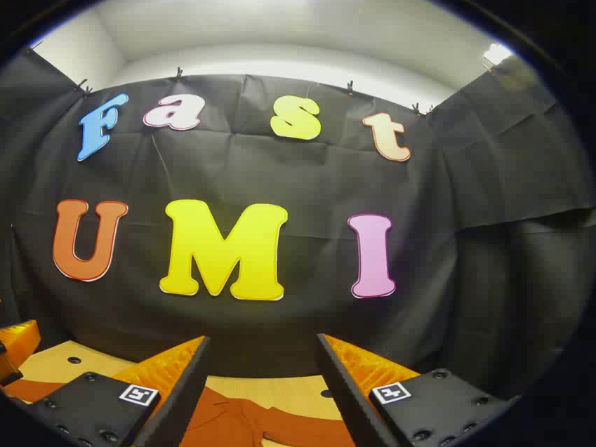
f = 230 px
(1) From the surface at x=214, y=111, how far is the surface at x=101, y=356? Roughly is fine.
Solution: 1.14 m
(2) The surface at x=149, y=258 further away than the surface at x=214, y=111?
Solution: No
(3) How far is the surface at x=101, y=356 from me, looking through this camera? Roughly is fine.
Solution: 0.41 m
